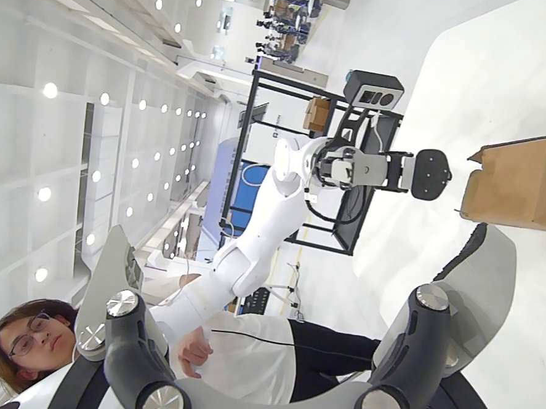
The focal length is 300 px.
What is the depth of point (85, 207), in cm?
453.9
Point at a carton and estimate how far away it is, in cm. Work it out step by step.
Position in the image: (535, 192)
Edge pixels: (526, 228), (540, 137)
Apparent size = √((540 − 526)² + (228 − 137)²) = 92 px
True size ≈ 9.0 cm
Distance from the camera = focal length × true size / apparent size = 300 × 9.0 / 92 = 29.3 cm
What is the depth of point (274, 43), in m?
5.328
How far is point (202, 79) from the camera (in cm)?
591.5
